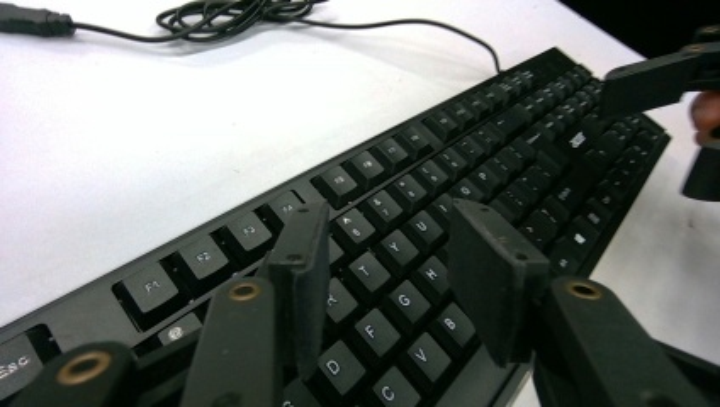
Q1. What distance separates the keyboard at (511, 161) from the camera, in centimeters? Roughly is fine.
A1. The camera is 22 cm from the keyboard at (511, 161).

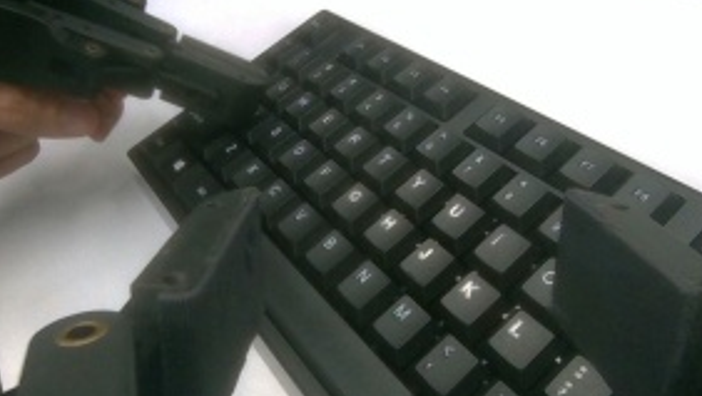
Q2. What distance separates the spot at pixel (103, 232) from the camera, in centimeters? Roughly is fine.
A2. The camera is 25 cm from the spot at pixel (103, 232).

